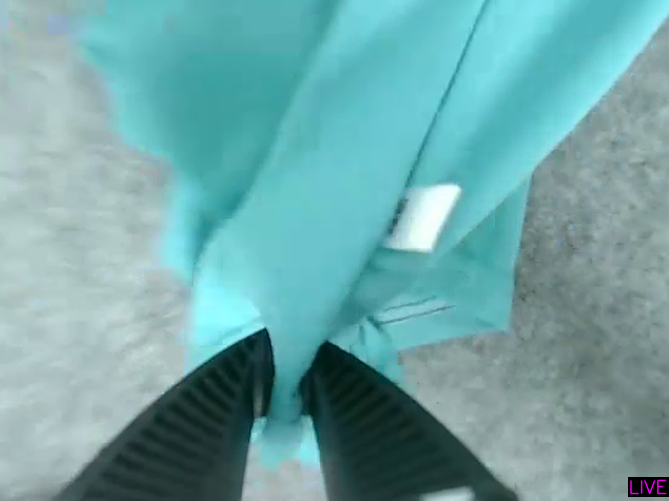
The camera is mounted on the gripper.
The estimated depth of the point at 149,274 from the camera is 8.1 in.
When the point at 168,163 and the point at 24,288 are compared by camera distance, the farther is the point at 24,288.
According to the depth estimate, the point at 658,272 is 7.2 in from the camera.
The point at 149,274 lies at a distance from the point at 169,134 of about 2.3 in.
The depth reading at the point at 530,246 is 7.3 in.
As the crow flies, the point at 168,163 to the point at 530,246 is 4.9 in.
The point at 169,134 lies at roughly 7.0 in from the camera.
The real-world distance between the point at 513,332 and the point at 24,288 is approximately 7.4 in.
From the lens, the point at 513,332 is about 7.7 in away.
